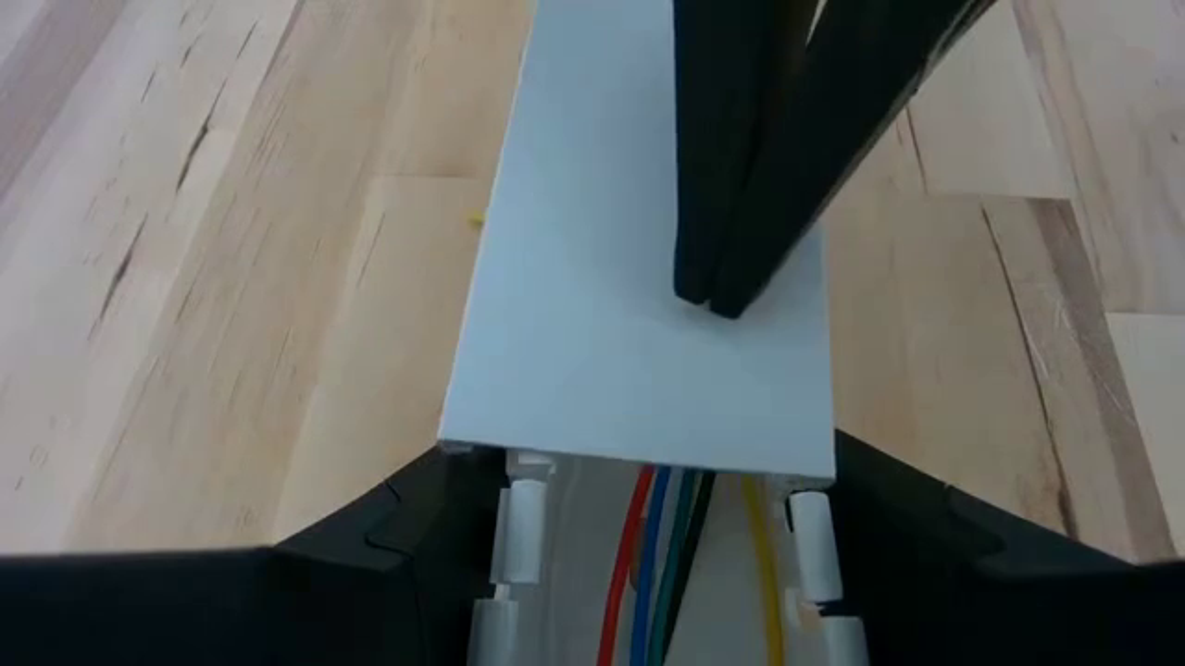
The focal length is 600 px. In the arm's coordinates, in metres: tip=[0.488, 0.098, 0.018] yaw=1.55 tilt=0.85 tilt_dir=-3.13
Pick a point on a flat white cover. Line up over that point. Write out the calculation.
Flat white cover: pixel (630, 352)
Spot straight below the gripper: (653, 442)
Offset right in the image ~ -0.004 m
Offset up in the image ~ 0.003 m
Image right, in the arm's axes = (cos(yaw), sin(yaw)) = (cos(1.55), sin(1.55)) = (0.021, 1.000)
Image up, in the arm's axes = (-sin(yaw), cos(yaw)) = (-1.000, 0.021)
Move = offset right * image right + offset up * image up = -0.004 * (0.021, 1.000) + 0.003 * (-1.000, 0.021) = (-0.003, -0.004) m
Target = tip + move = (0.488, 0.098) + (-0.003, -0.004) = (0.485, 0.094) m
Distance to move = sqrt((-0.003)**2 + (-0.004)**2) = 0.005 m
Lined up to begin with (within 0.02 m)? 0.005 < 0.02, so yes
